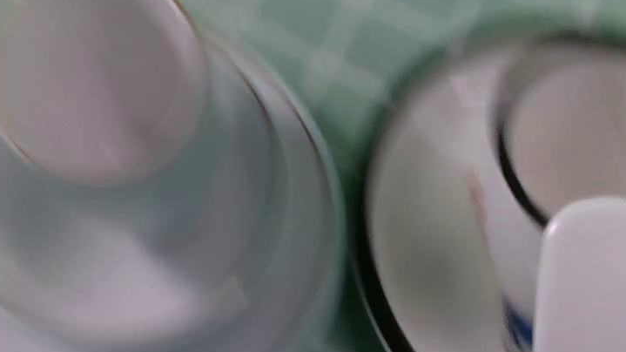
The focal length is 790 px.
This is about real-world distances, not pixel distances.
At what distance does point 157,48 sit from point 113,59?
1.6 centimetres

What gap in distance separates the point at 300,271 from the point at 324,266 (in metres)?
0.01

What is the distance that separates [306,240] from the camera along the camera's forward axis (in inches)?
11.96

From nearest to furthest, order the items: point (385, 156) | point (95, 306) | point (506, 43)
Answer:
point (95, 306)
point (385, 156)
point (506, 43)

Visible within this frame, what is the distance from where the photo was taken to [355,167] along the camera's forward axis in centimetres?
33.5

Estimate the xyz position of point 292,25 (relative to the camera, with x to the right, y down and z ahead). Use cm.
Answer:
(-1.0, -6.9, 37.0)

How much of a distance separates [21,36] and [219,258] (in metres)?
0.11

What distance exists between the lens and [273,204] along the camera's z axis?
1.025 feet

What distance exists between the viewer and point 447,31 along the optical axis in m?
0.37

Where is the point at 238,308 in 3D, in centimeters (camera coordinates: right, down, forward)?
(-2.8, 5.0, 29.1)

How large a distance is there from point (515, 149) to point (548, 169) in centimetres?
1.2

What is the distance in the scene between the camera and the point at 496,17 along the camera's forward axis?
37.2cm

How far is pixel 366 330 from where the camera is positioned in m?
0.30

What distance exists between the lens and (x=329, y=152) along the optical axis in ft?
1.11

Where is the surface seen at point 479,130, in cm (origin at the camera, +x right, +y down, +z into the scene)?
(7.0, -1.9, 33.8)

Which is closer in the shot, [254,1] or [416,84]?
[416,84]

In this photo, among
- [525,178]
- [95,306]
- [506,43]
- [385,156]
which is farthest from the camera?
[506,43]

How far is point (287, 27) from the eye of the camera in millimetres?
370

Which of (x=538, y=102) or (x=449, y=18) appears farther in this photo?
(x=449, y=18)

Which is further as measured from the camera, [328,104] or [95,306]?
[328,104]

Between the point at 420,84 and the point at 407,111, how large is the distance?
0.57 inches

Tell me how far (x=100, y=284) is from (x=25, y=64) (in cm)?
9.0

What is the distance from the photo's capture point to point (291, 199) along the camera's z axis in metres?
0.31
